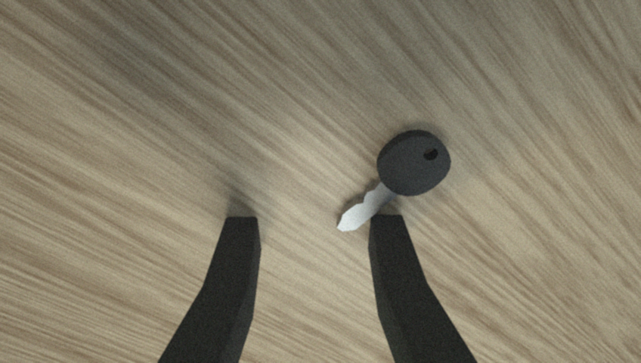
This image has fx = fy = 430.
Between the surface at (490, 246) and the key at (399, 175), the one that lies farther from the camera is the surface at (490, 246).
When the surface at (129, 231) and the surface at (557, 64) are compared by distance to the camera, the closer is the surface at (557, 64).
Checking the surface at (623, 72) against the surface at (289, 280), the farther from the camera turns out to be the surface at (289, 280).
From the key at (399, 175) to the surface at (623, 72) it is 0.06 m.
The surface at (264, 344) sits 0.17 m from the camera.
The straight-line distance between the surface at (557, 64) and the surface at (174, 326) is 0.15 m.
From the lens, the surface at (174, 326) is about 0.16 m away.
